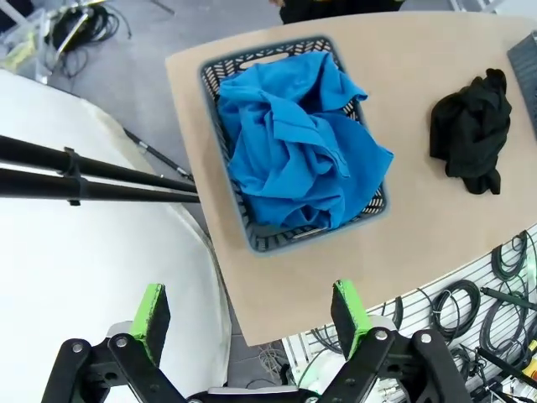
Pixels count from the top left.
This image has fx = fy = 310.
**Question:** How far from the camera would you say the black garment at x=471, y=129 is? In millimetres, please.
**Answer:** I'd say 482 mm.

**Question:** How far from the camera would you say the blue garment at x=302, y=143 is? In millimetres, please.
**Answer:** I'd say 376 mm.

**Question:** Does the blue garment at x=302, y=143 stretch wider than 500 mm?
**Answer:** No.

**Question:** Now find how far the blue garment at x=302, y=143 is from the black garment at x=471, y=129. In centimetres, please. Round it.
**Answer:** roughly 37 cm

